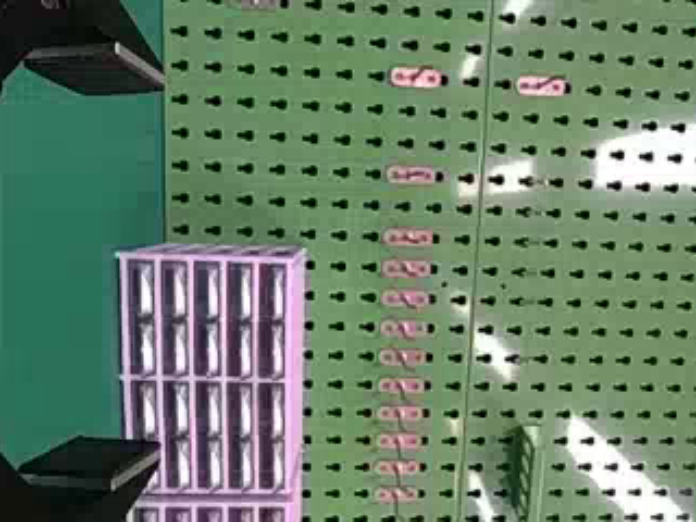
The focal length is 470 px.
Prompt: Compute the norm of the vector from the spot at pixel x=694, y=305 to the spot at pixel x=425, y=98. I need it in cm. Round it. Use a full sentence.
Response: Going straight from the spot at pixel x=694, y=305 to the spot at pixel x=425, y=98 covers 58 cm.

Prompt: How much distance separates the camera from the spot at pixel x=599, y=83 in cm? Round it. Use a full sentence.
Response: From the lens, the spot at pixel x=599, y=83 is about 72 cm away.

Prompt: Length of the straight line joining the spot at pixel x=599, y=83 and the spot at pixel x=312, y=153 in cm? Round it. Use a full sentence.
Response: The distance of the spot at pixel x=599, y=83 from the spot at pixel x=312, y=153 is about 47 cm.

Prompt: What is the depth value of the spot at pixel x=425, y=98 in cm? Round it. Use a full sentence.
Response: The camera's distance to the spot at pixel x=425, y=98 comes out to 73 cm.

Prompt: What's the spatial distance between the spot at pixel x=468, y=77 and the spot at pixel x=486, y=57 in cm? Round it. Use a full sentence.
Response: The direct distance between the spot at pixel x=468, y=77 and the spot at pixel x=486, y=57 works out to 4 cm.

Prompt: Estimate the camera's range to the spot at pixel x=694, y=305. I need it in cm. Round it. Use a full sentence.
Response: The camera's distance to the spot at pixel x=694, y=305 comes out to 76 cm.

